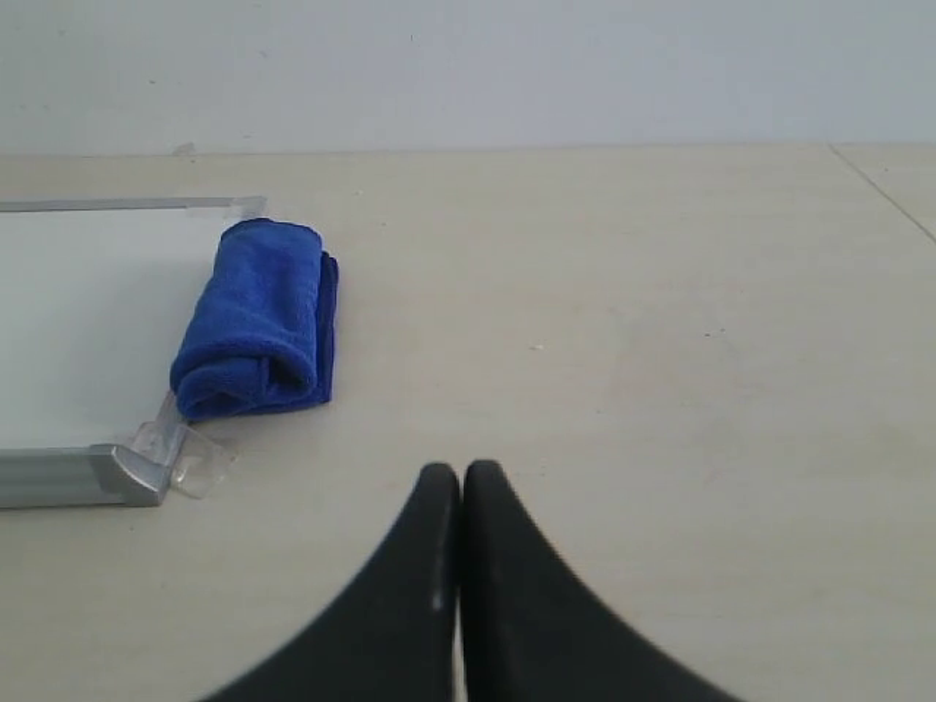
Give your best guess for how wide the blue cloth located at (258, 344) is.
79 mm
